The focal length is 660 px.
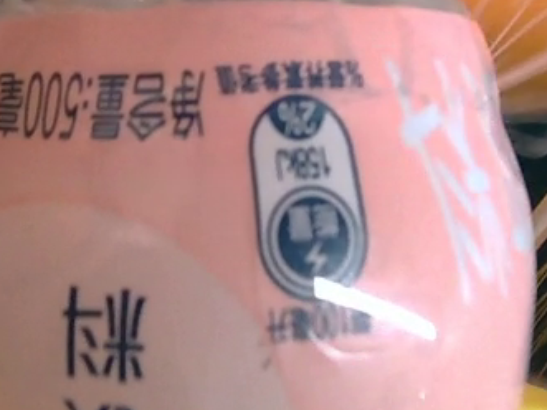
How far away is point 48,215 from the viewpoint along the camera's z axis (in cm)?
5.9

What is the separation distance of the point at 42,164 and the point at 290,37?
0.026 meters

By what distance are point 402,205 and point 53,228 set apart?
0.032 metres

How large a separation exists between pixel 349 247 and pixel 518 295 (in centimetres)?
2.0

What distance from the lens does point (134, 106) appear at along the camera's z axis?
0.059 meters

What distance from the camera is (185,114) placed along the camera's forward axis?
0.059m

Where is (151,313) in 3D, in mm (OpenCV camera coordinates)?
(-11, 9, 57)

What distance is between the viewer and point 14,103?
62 mm

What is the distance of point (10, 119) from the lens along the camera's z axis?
62 millimetres

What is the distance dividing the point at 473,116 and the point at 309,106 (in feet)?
0.062

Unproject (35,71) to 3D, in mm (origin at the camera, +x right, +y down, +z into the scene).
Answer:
(-23, -13, 62)

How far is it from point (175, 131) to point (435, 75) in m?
0.027

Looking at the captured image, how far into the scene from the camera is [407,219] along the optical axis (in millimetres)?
62

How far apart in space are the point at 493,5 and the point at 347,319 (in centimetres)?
64.7

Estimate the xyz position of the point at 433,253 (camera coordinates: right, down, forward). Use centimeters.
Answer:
(1.5, 0.4, 6.3)

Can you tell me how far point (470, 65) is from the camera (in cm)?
7.0

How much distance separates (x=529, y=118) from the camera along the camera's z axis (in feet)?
2.364

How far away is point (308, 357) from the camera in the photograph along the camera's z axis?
0.058m
